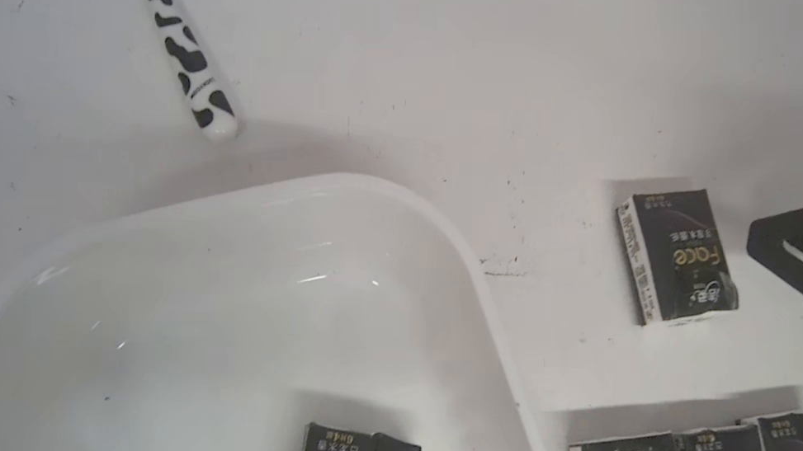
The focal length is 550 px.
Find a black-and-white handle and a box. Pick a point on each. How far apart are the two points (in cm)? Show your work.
Black-and-white handle: pixel (191, 67), depth: about 25.9 cm
Box: pixel (682, 279), depth: about 28.9 cm
Gap across the image: about 26.0 cm
Depth gap = 28.9 - 25.9 = 3.0 cm
Distance = sqrt(gap across the image^2 + depth gap^2) = sqrt(26.0^2 + 3.0^2) = 26.2 cm
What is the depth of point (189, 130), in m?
0.261
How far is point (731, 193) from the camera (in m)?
0.335
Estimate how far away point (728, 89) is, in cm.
35.6
